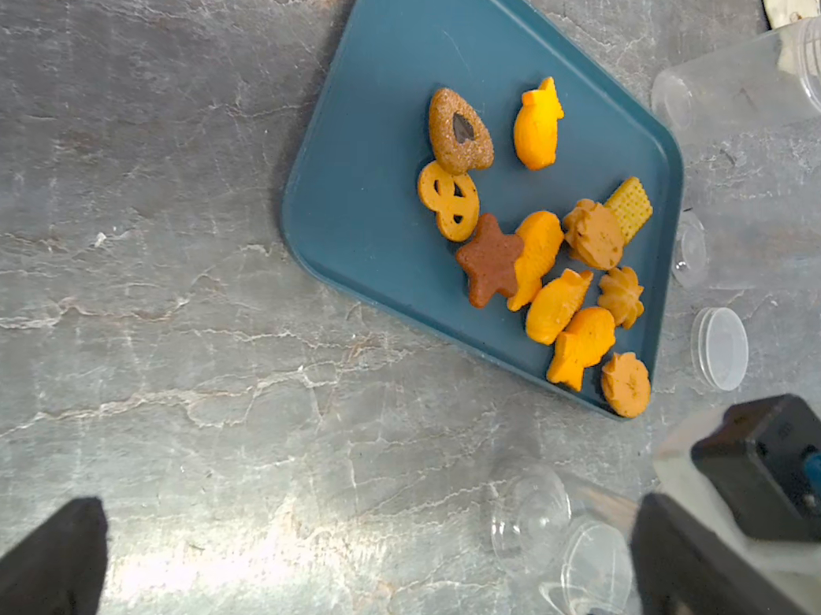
1. Does the dark blue tray @ (441, 27) appear on the left or right relative to the tool tip?
right
2. How much more must the gripper move forward for its fingers to be level with the dark blue tray @ (441, 27) (m)?
0.285 meters
3. How far do you have to raise or lower the gripper, in its own frame, to point straight at the dark blue tray @ (441, 27) (m)?
up: 0.044 meters
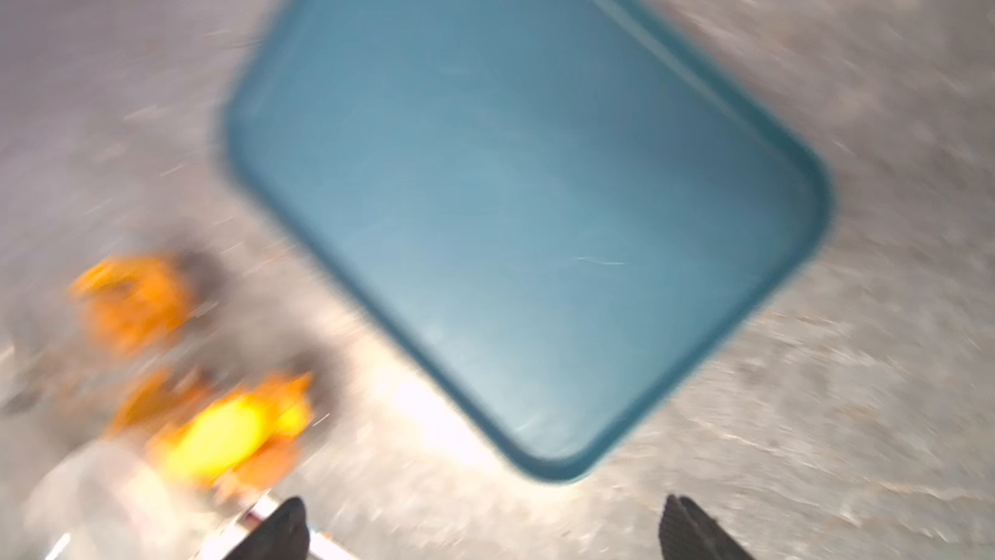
4. Does the blue tray @ (543, 188) appear on the left or right relative to the tool tip?
right
5. How much more must the gripper move forward for its fingers to be level with the blue tray @ (543, 188) (m)?
0.176 meters
6. How far do you have to raise or lower the gripper, in its own frame, to point straight at the blue tray @ (543, 188) (m)?
up: 0.030 meters
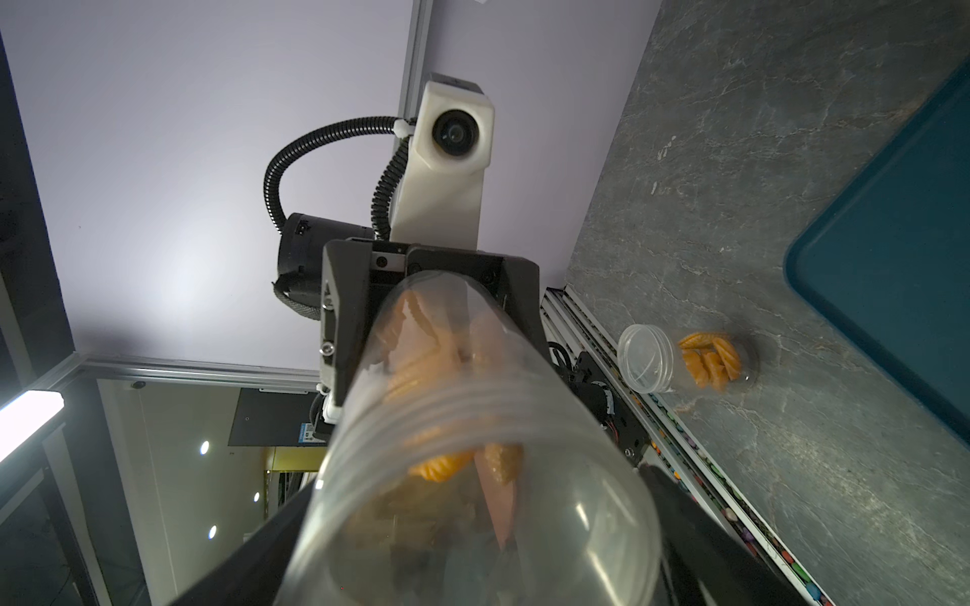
7. Does the blue tray @ (877, 263) appear on the left or right relative to the tool tip?
right
8. How much more must the gripper move forward for its fingers to be level with the blue tray @ (877, 263) (m)?
0.192 meters
